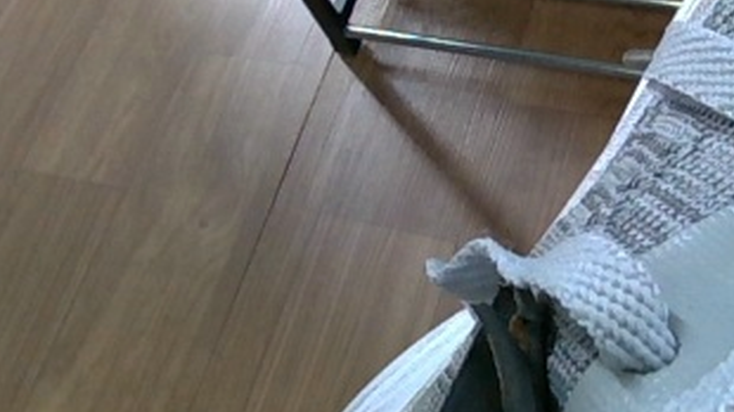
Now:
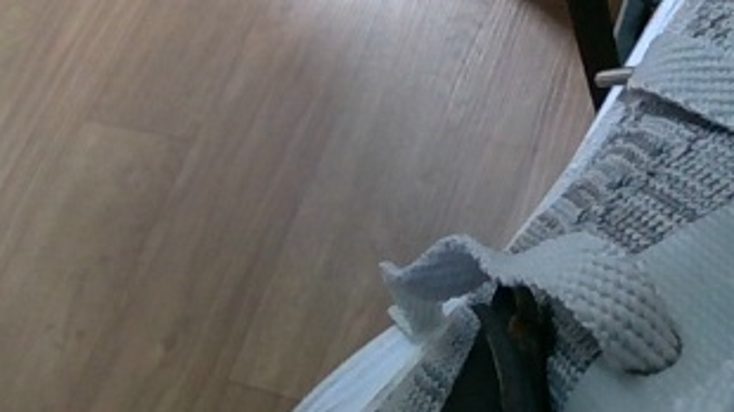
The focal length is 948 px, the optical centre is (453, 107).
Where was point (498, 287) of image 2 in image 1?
on the gripper
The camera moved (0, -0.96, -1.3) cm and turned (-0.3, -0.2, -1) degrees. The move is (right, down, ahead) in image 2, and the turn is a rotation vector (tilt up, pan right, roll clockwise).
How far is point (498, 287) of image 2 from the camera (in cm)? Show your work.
Same point in image 1: it moves with the camera, so can't triangulate
Estimated depth: about 9.0 cm
